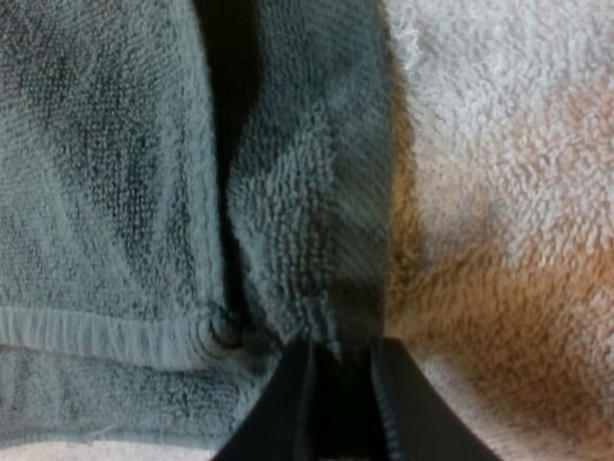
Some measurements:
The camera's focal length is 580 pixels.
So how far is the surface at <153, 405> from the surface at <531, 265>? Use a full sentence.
The direct distance between the surface at <153, 405> and the surface at <531, 265> works out to 117 millimeters.
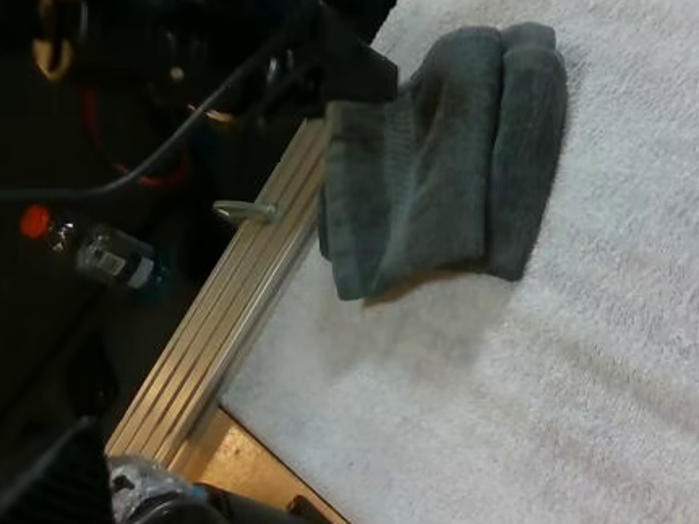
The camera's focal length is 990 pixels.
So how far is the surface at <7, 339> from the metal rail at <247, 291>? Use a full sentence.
The direct distance between the surface at <7, 339> and the metal rail at <247, 291> works out to 1806 millimeters.
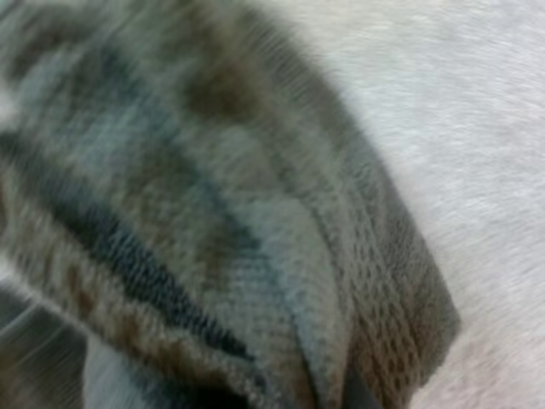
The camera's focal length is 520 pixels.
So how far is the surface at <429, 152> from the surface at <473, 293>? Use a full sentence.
The direct distance between the surface at <429, 152> and the surface at <473, 293> works out to 61 millimeters.
